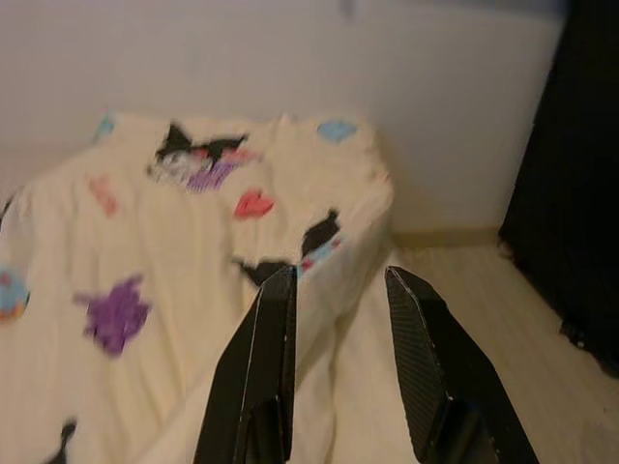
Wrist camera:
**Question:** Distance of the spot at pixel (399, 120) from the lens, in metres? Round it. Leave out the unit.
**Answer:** 0.97

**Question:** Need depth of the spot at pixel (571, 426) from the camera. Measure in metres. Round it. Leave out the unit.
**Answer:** 0.77

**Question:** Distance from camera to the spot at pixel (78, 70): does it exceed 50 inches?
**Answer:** no

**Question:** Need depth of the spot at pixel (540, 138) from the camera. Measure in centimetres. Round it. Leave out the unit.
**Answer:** 92

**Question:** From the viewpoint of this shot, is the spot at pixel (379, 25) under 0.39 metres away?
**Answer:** no

